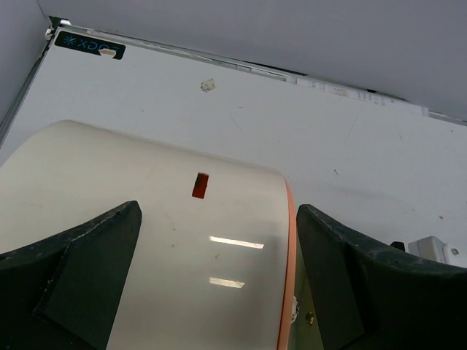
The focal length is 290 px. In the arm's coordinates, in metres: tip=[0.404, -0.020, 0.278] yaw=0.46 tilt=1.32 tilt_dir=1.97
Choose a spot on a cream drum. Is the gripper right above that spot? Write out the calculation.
Cream drum: at (168, 240)
Spot straight below the gripper: (213, 217)
Error right in the picture: about -0.024 m
Error up in the picture: about -0.014 m
Picture right, in the arm's axes = (cos(yaw), sin(yaw)) = (cos(0.46), sin(0.46)) = (0.896, 0.444)
Picture up, in the arm's axes = (-sin(yaw), cos(yaw)) = (-0.444, 0.896)
Move = error right * picture right + error up * picture up = -0.024 * (0.896, 0.444) + (-0.014) * (-0.444, 0.896) = (-0.015, -0.023) m
New position = tip + move = (0.404, -0.020) + (-0.015, -0.023) = (0.389, -0.043) m
Distance to move = sqrt((-0.015)^2 + (-0.023)^2) = 0.027 m
Lined up (within 0.02 m)? 0.027 >= 0.02, so no
